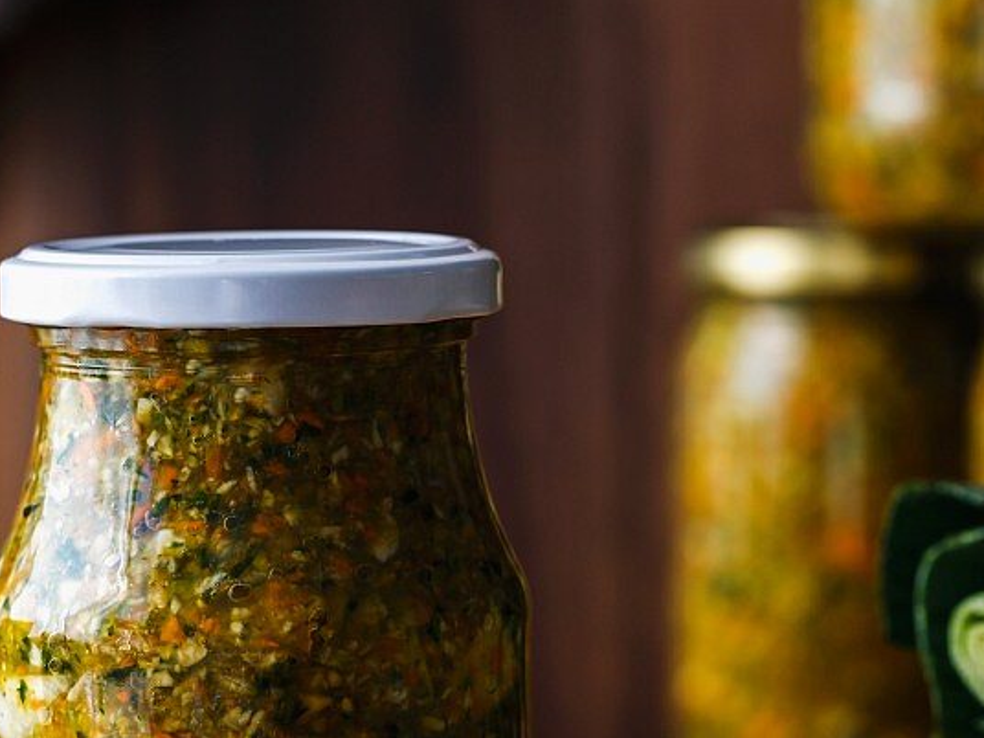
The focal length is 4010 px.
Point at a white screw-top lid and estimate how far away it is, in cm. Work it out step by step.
Position in the image: (250, 281)
Edges: (0, 281), (502, 278)
Span in pixels = √((502 − 0)² + (281 − 278)²) = 502 px
Real span ≈ 7.2 cm
Distance from the camera = focal length × real span ÷ span in pixels = 4010 × 7.2 ÷ 502 = 57.5 cm
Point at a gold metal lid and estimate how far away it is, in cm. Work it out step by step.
Position in the image: (803, 261)
Edges: (687, 257), (926, 270)
Span in pixels = √((926 − 687)² + (270 − 257)²) = 239 px
Real span ≈ 4.8 cm
Distance from the camera = focal length × real span ÷ span in pixels = 4010 × 4.8 ÷ 239 = 80.5 cm
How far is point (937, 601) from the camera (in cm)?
67.4
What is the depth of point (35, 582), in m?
0.591
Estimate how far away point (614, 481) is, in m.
0.906
